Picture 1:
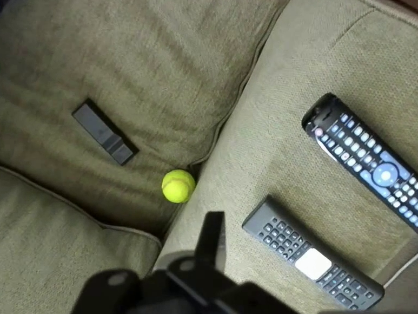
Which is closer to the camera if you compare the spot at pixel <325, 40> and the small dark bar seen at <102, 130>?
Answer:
spot at pixel <325, 40>
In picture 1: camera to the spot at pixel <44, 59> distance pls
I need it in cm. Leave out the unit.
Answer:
76.8
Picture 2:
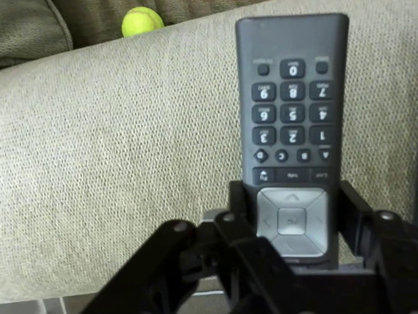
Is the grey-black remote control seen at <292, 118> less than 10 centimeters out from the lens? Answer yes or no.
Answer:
no
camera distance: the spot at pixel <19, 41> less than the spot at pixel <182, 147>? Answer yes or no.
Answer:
no
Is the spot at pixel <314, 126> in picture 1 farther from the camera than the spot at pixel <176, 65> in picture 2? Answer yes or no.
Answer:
yes
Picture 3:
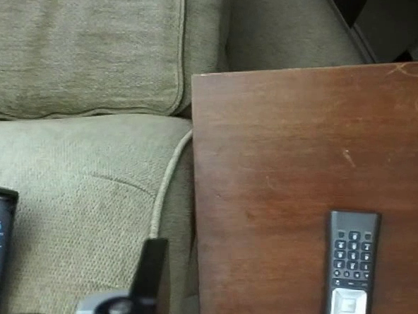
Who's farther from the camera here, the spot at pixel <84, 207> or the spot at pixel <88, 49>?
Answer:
spot at pixel <88, 49>
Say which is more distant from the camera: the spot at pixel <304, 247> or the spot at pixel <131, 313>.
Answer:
spot at pixel <304, 247>
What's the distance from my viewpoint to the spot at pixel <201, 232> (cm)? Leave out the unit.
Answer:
56.1
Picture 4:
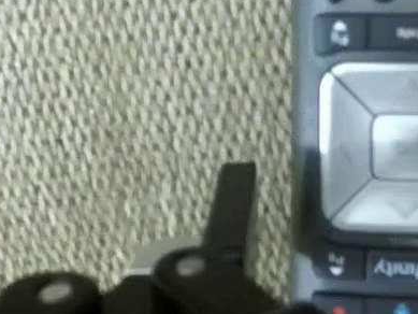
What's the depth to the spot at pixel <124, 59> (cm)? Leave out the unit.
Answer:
17.8
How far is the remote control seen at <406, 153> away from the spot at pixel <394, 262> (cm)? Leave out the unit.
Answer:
2.2
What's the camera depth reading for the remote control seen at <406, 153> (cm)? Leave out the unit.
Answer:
15.0
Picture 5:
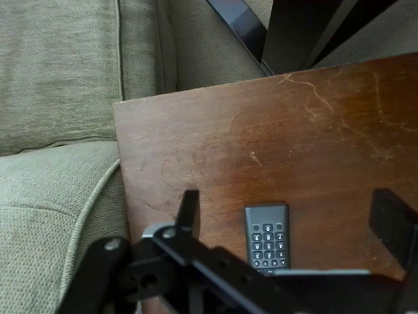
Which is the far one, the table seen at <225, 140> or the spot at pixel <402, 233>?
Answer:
table seen at <225, 140>
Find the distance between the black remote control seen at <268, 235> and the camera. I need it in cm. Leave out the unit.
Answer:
35.0
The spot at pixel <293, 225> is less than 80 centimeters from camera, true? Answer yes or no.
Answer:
yes
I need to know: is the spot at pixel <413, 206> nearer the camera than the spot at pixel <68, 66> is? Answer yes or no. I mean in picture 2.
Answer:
yes
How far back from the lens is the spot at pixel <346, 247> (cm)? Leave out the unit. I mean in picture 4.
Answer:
15.6
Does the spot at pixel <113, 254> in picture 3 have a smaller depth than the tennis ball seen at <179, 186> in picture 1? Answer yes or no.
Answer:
yes
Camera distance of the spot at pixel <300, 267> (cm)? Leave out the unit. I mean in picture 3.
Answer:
54.4
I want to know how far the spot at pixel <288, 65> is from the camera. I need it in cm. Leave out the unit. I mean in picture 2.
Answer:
13.8
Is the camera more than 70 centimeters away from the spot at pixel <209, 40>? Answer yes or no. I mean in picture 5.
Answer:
yes
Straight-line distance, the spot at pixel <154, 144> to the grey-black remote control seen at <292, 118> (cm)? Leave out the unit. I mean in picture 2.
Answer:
14.9
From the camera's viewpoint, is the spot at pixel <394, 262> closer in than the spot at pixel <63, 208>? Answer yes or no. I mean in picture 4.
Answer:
yes
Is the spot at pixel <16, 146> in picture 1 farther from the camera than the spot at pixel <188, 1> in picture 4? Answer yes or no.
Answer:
yes
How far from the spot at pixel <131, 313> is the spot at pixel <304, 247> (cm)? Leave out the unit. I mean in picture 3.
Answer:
45.3
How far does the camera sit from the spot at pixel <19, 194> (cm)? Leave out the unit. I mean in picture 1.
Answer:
76.5
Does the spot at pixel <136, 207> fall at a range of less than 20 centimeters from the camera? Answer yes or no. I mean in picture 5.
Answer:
no
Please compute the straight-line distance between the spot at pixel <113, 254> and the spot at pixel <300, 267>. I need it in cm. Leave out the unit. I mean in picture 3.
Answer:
20.5
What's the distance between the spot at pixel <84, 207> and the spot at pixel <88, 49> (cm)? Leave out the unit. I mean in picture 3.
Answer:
33.0
